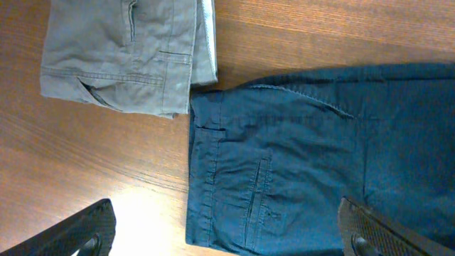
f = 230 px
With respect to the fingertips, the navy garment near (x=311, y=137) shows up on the right side of the frame.
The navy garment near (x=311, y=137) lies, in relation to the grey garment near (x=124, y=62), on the right side of it in the image.
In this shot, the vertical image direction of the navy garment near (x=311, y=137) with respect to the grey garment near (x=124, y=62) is down.
